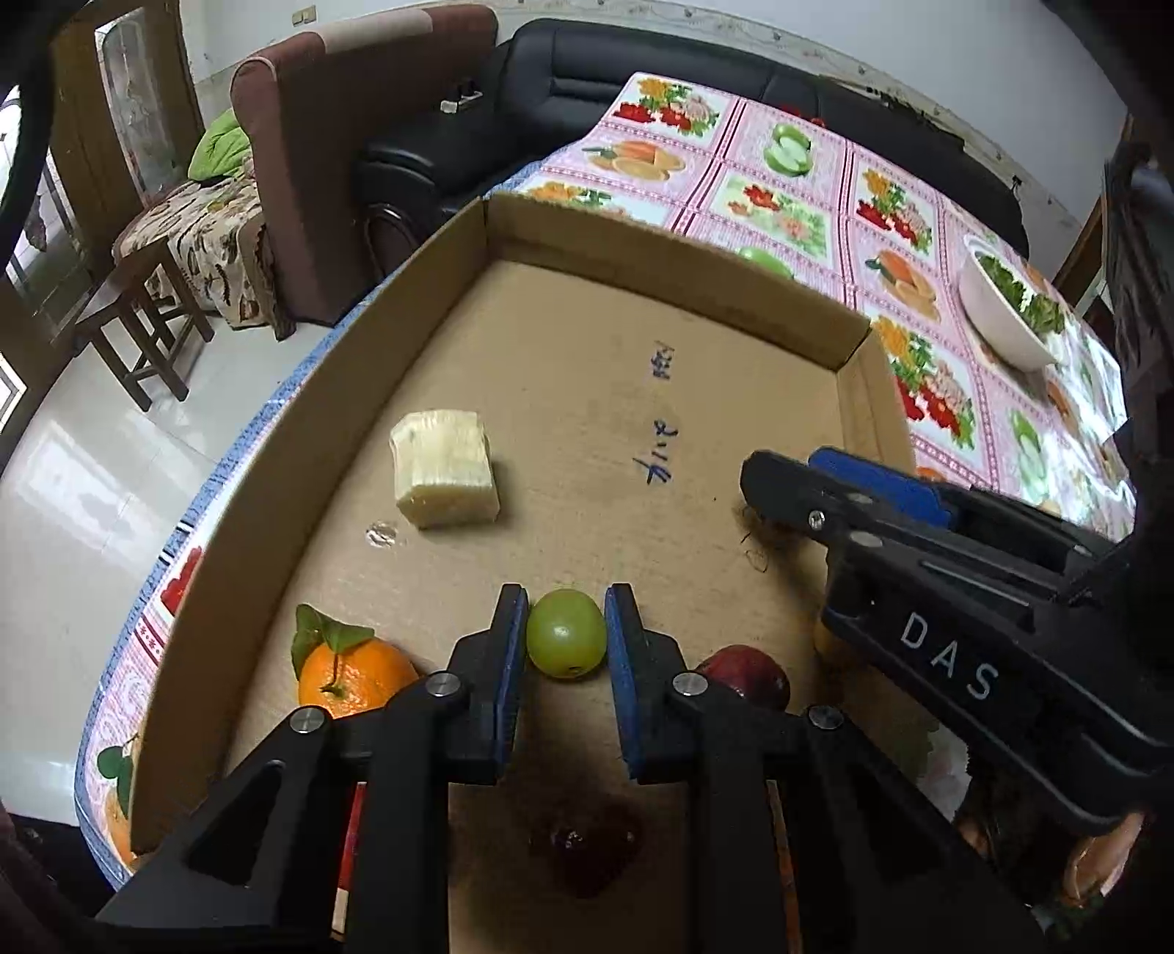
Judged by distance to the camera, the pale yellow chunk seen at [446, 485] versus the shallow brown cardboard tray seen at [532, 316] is closer.
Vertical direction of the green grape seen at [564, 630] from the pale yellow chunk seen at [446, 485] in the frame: down
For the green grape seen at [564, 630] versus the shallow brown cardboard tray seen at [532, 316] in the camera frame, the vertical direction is down.
